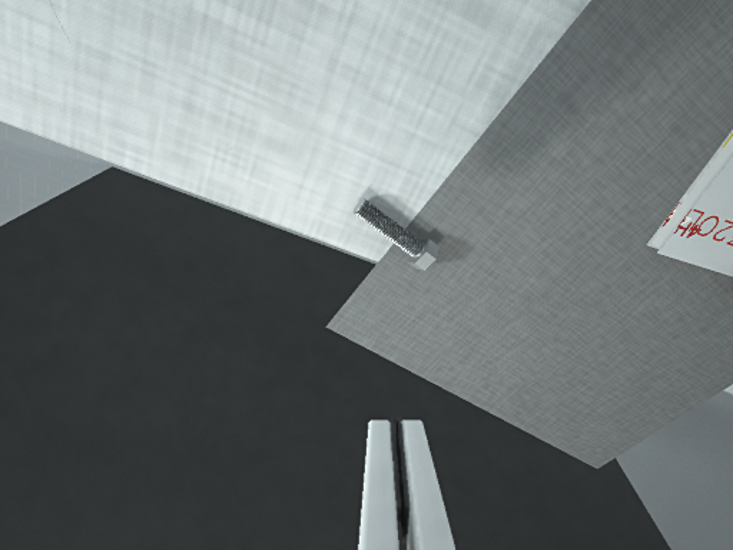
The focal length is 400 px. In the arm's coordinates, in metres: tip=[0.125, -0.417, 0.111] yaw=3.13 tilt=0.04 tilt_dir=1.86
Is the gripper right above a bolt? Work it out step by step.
Bolt: pixel (400, 235)
Where the gripper would land: (378, 259)
Gap right in the picture ≈ 0.011 m
Gap up in the picture ≈ 0.021 m
Picture right, in the arm's axes = (cos(yaw), sin(yaw)) = (cos(3.13), sin(3.13)) = (-1.000, 0.012)
Picture up, in the arm's axes = (-sin(yaw), cos(yaw)) = (-0.012, -1.000)
Move = gap right × picture right + gap up × picture up = 0.011 × (-1.000, 0.012) + 0.021 × (-0.012, -1.000) = (-0.011, -0.021) m
New position = tip + move = (0.125, -0.417) + (-0.011, -0.021) = (0.114, -0.438) m
Distance to move = √((-0.011)² + (-0.021)²) = 0.024 m
Lined up (within 0.02 m)? 0.024 ≥ 0.02, so no
